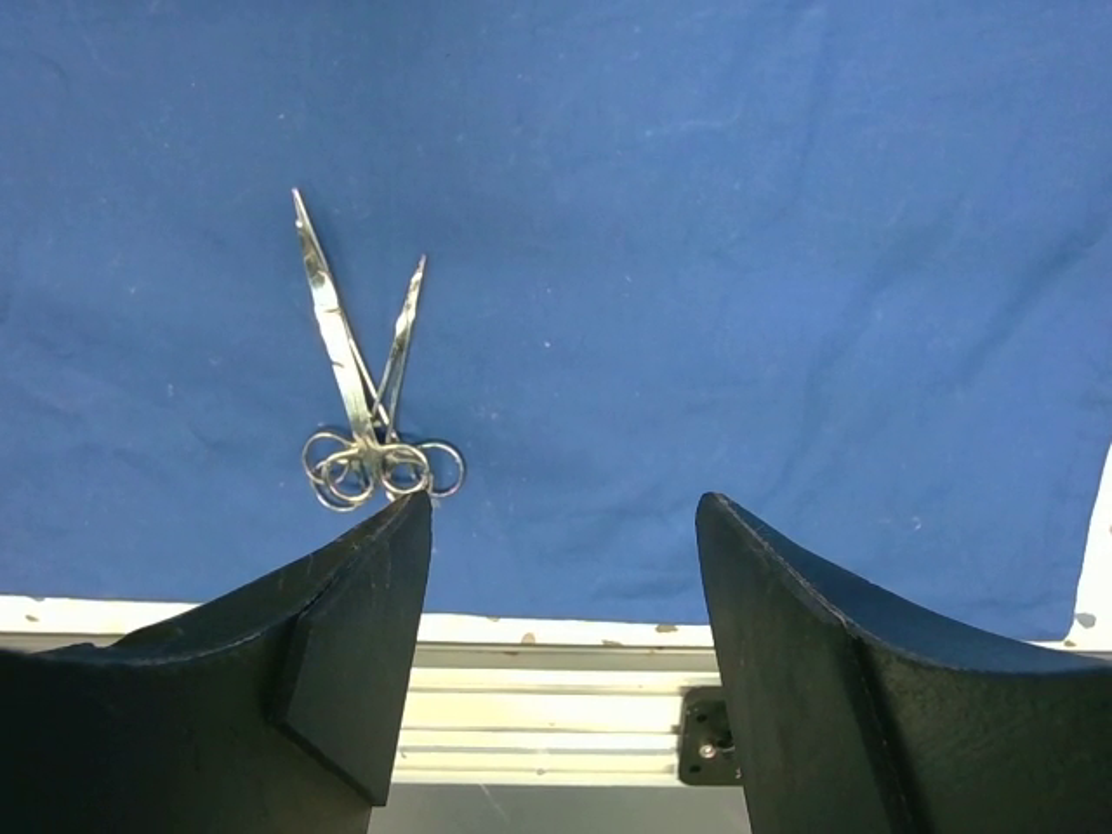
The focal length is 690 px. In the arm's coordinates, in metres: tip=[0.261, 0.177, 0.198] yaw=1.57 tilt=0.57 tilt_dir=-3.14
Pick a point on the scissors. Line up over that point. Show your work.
Scissors: pixel (369, 459)
Going straight down, the gripper lands at: (569, 348)
Gap right in the image ≈ -0.099 m
Gap up in the image ≈ -0.054 m
Image right, in the arm's axes = (cos(yaw), sin(yaw)) = (cos(1.57), sin(1.57)) = (0.001, 1.000)
Image up, in the arm's axes = (-sin(yaw), cos(yaw)) = (-1.000, 0.001)
Move = gap right × image right + gap up × image up = -0.099 × (0.001, 1.000) + (-0.054) × (-1.000, 0.001) = (0.054, -0.099) m
New position = tip + move = (0.261, 0.177) + (0.054, -0.099) = (0.315, 0.078) m
Length of the move = √(0.054² + (-0.099)²) = 0.113 m
Already lined up (within 0.02 m)? 0.113 ≥ 0.02, so no
